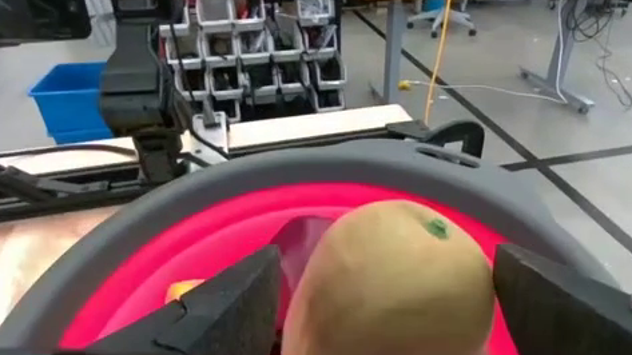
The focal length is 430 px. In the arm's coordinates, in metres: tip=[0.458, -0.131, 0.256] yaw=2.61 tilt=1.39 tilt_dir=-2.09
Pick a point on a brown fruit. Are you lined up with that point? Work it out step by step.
Brown fruit: pixel (390, 295)
Going straight down, the gripper lands at: (386, 262)
Gap right in the image ≈ 0.000 m
Gap up in the image ≈ -0.013 m
Image right, in the arm's axes = (cos(yaw), sin(yaw)) = (cos(2.61), sin(2.61)) = (-0.862, 0.507)
Image up, in the arm's axes = (-sin(yaw), cos(yaw)) = (-0.507, -0.862)
Move = gap right × image right + gap up × image up = 0.000 × (-0.862, 0.507) + (-0.013) × (-0.507, -0.862) = (0.007, 0.011) m
Goal = tip + move = (0.458, -0.131) + (0.007, 0.011) = (0.465, -0.120) m
Length of the move = √(0.007² + 0.011²) = 0.013 m
Lined up (within 0.02 m)? 0.013 < 0.02, so yes
